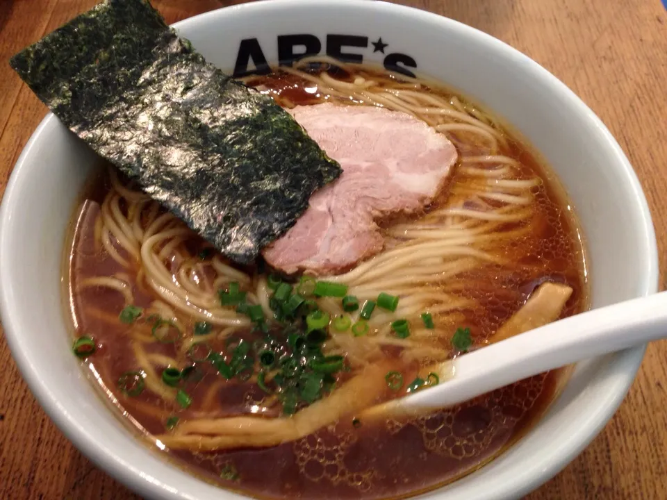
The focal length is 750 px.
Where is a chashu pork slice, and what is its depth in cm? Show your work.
Pixel: (363, 185)
Edge pixels: (292, 272), (413, 117)
Size in pixels = √((413 − 292)² + (272 − 117)²) = 197 px
Actual size ≈ 6.3 cm
Depth = focal length × actual size ÷ size in pixels = 750 × 6.3 ÷ 197 = 24.0 cm
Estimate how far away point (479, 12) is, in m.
0.30
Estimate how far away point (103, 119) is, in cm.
22.2
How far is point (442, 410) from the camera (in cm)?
19.9
